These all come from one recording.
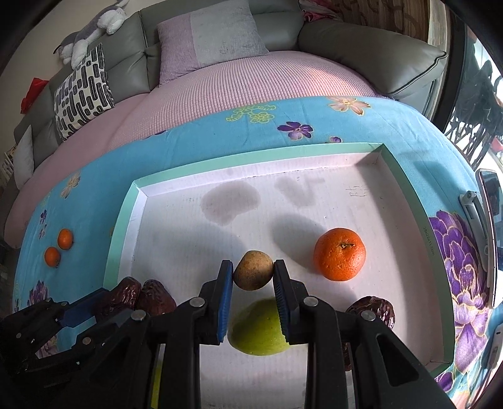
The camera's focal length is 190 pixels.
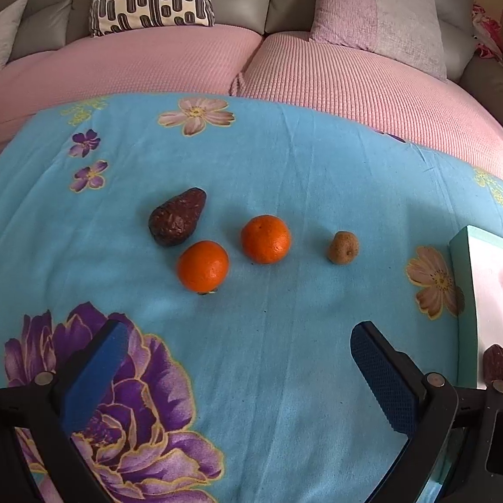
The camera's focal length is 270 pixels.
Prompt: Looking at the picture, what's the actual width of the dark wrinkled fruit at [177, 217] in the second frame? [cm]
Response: 3.2 centimeters

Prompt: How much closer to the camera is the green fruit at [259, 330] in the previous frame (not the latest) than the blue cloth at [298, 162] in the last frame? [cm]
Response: 15.5 centimeters

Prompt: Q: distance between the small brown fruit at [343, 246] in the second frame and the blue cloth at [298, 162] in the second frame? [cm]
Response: 10.7 centimeters

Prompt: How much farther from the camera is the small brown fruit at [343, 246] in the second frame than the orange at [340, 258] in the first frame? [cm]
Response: 7.4 centimeters

